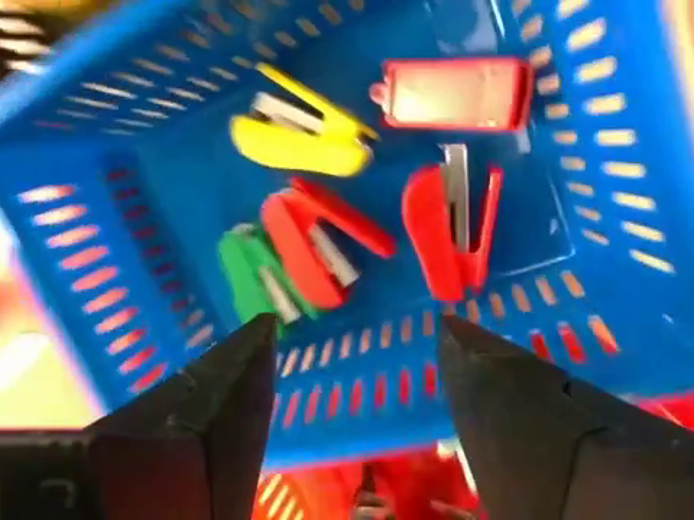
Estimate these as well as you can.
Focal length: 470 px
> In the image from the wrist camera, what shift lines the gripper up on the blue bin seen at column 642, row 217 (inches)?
2.3 in to the right; 1.2 in up
